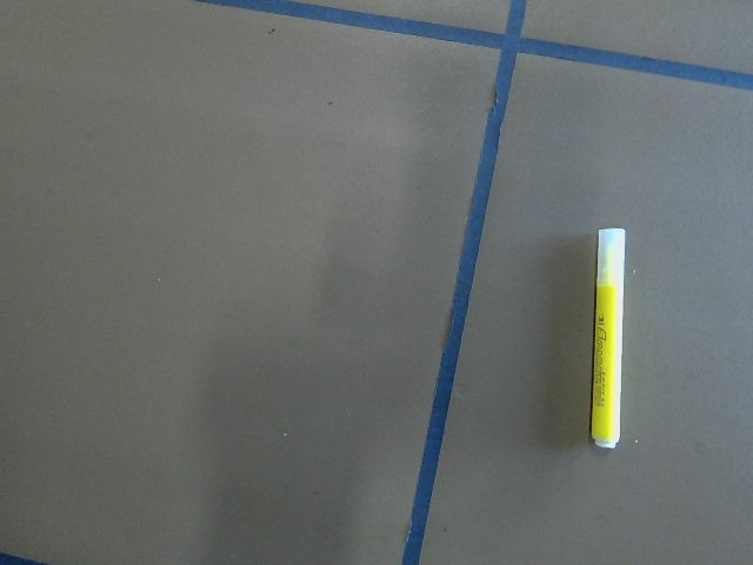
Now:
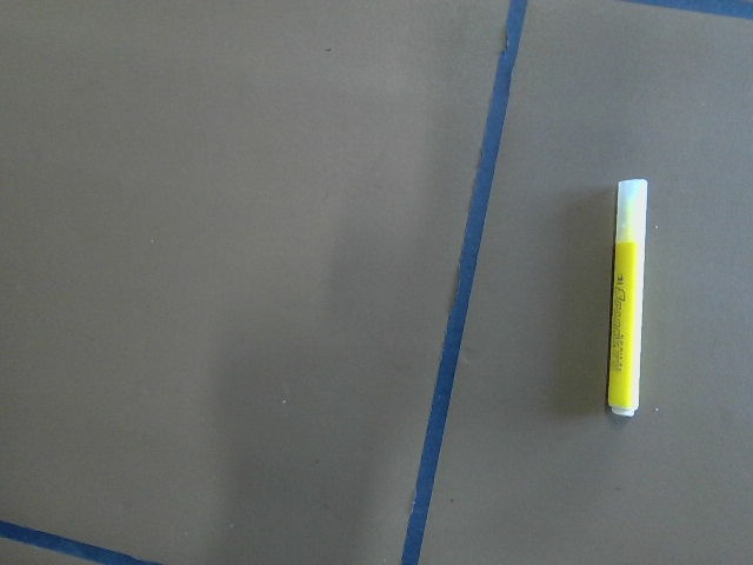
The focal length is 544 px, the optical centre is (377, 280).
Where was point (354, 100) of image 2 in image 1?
[355, 150]
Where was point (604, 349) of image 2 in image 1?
[587, 384]
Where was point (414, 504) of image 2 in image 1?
[409, 533]
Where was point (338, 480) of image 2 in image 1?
[336, 511]
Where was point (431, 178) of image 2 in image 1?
[426, 223]
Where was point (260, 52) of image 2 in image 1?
[267, 103]
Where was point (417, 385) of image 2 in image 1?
[412, 418]
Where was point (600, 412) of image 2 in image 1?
[584, 444]
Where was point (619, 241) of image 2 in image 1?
[600, 285]
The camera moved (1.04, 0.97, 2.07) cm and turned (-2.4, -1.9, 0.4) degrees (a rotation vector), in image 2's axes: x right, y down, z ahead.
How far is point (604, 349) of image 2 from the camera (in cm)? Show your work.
In image 1: (587, 384)
Lens distortion: small
With the camera's turn undone = (587, 384) rotated by (2.4, 1.9, -0.4) degrees = (607, 360)
Disparity in y = 360 - 349 = 11 px
Pixels from centre = 360 - 280 = 80 px
Depth = (focal length * move down - pixels from centre * move ahead) / disparity = (544 * 0.97 - 80 * 2.07) / 11 = (527.68 - 165.6) / 11 = 362.08 / 11 = 32.9 cm
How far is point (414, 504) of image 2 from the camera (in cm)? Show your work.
In image 1: (409, 533)
Lens distortion: small
With the camera's turn undone = (409, 533) rotated by (2.4, 1.9, -0.4) degrees = (428, 506)
Disparity in x = 428 - 414 = 14 px
Pixels from centre = 428 - 377 = 51 px
Depth = (focal length * move right - pixels from centre * move ahead) / disparity = (544 * 1.04 - 51 * 2.07) / 14 = (565.76 - 105.57) / 14 = 460.19 / 14 = 32.9 cm
